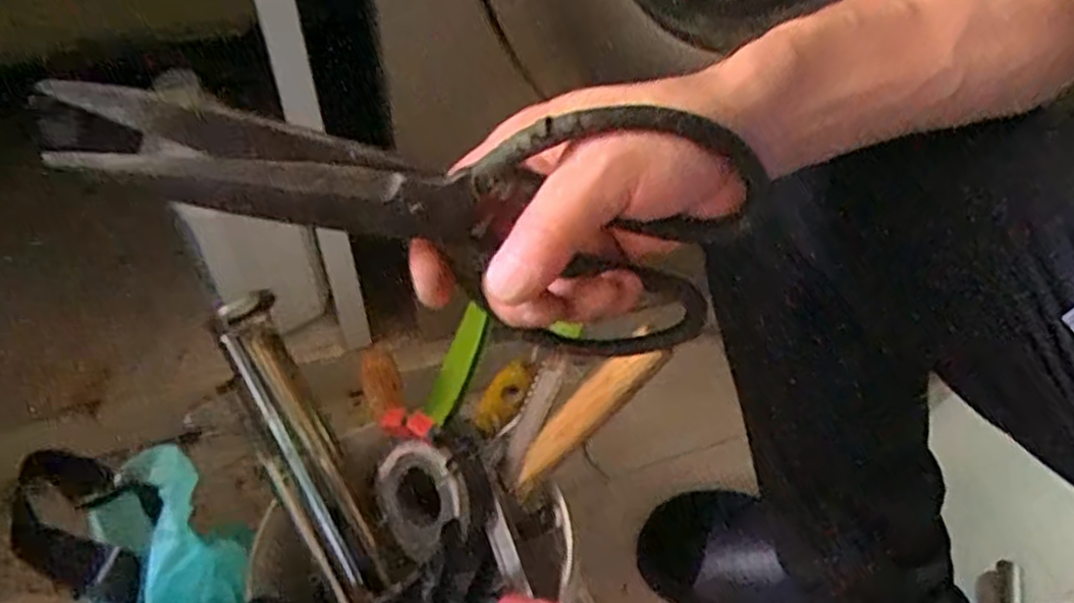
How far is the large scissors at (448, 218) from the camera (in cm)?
28.3
